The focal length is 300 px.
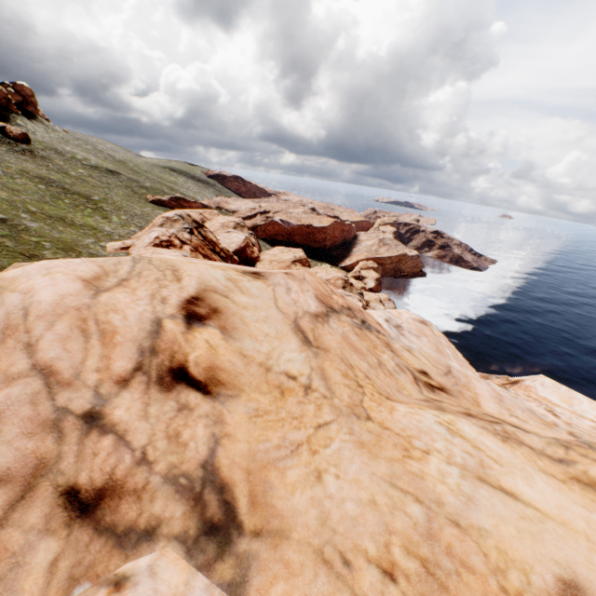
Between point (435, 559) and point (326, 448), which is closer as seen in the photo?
point (435, 559)

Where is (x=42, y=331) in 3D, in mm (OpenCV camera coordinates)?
(-3662, 474, 4270)

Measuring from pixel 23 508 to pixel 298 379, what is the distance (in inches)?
153

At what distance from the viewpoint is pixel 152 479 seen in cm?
323

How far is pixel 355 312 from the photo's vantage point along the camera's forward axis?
1013cm

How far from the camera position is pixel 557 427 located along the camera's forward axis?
9.94 meters

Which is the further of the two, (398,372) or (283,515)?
(398,372)

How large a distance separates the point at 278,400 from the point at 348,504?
1801 mm

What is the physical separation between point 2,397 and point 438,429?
670 centimetres

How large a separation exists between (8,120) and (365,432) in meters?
89.6

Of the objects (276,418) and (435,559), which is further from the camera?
(276,418)

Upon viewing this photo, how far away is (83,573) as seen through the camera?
8.29 feet

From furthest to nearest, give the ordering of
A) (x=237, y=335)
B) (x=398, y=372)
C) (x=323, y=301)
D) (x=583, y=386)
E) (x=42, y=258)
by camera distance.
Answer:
(x=583, y=386)
(x=42, y=258)
(x=323, y=301)
(x=398, y=372)
(x=237, y=335)

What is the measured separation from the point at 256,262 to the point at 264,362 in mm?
53105

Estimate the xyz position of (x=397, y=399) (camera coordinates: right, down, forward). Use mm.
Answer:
(2240, 2282, 6730)

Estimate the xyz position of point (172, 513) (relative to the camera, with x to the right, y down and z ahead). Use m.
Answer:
(-1.27, 2.19, 3.02)

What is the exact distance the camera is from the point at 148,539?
9.14 ft

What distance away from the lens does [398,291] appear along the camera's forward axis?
246 ft

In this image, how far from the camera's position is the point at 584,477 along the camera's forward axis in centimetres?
531

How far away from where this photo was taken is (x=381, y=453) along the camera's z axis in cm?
479

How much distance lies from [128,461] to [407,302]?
235 ft

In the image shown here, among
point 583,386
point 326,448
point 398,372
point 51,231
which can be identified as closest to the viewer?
point 326,448

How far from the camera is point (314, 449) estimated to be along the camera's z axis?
4426mm
